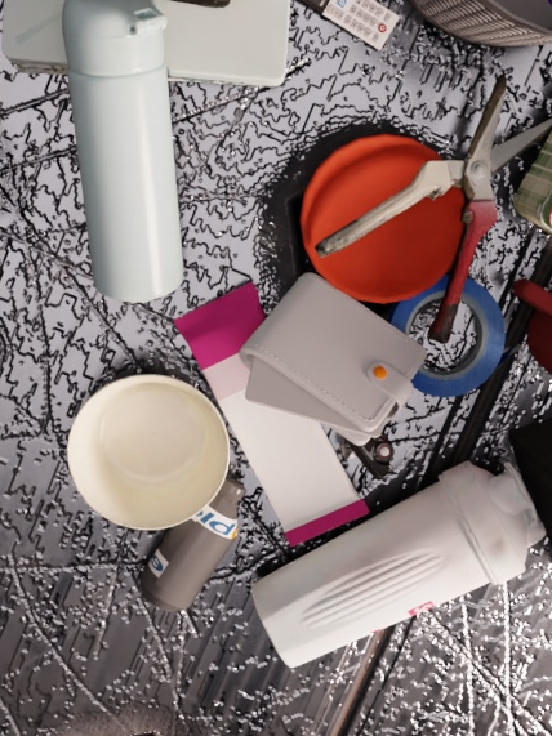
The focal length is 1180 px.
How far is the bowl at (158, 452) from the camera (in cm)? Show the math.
Edge pixels: (66, 452), (231, 452)
Actual size across the line of sight ~ 12.2 cm
Size in pixels = 231 - 66 = 165 px
Distance from the camera = focal length * actual size / size in pixels = 1180 * 12.2 / 165 = 87.2 cm
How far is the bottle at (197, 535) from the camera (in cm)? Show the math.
Edge pixels: (237, 479), (152, 604)
Actual size across the line of sight ~ 11.5 cm
Size in pixels = sqrt((237 - 152)**2 + (604 - 479)**2) = 151 px
Distance from the camera = focal length * actual size / size in pixels = 1180 * 11.5 / 151 = 89.9 cm
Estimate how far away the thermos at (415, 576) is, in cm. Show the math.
Edge pixels: (265, 631), (530, 500)
Actual size across the line of sight ~ 22.6 cm
Size in pixels = sqrt((530 - 265)**2 + (631 - 500)**2) = 296 px
Distance from the camera = focal length * actual size / size in pixels = 1180 * 22.6 / 296 = 90.1 cm
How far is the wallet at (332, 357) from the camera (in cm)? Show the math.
Edge pixels: (260, 324), (394, 414)
Actual size across the line of sight ~ 11.6 cm
Size in pixels = sqrt((394 - 260)**2 + (414 - 324)**2) = 161 px
Distance from the camera = focal length * actual size / size in pixels = 1180 * 11.6 / 161 = 85.0 cm
